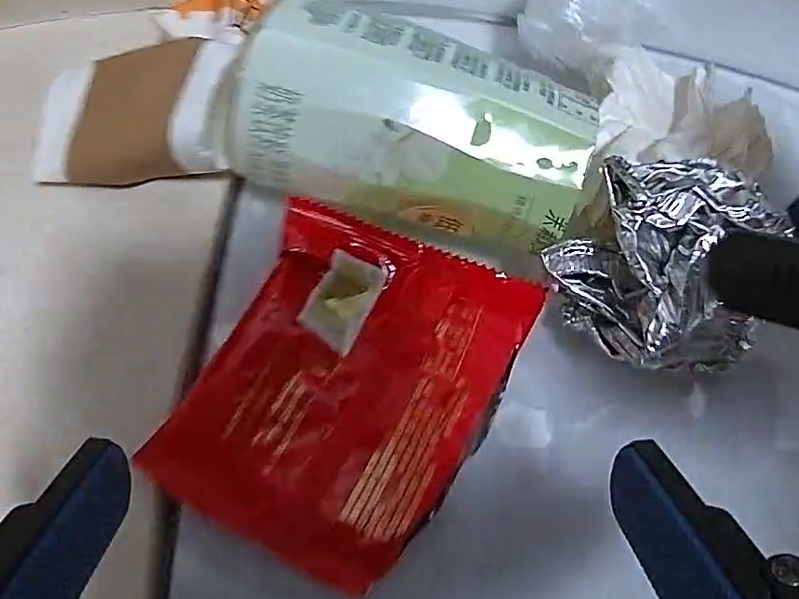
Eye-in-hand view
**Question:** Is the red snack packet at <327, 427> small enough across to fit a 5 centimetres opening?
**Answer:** no

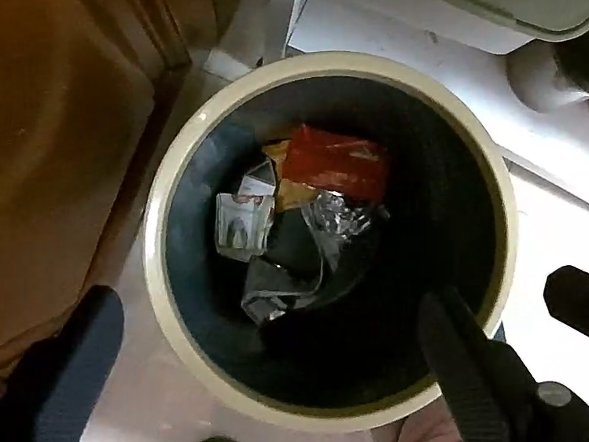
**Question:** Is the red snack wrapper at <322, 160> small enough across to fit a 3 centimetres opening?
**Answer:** no

